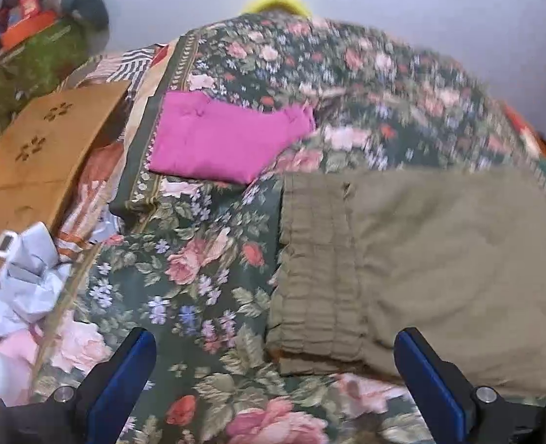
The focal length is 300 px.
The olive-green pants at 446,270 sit 18.3 cm from the camera.
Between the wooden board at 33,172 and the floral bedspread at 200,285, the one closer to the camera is the floral bedspread.
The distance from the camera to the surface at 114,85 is 60.9 cm.
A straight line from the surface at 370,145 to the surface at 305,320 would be 24.8 cm long.
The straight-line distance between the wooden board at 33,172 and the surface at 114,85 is 30.8 cm.
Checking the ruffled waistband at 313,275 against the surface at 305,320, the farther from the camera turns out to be the ruffled waistband at 313,275.
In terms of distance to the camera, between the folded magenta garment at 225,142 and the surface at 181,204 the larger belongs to the folded magenta garment at 225,142.
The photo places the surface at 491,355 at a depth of 13.3 cm.
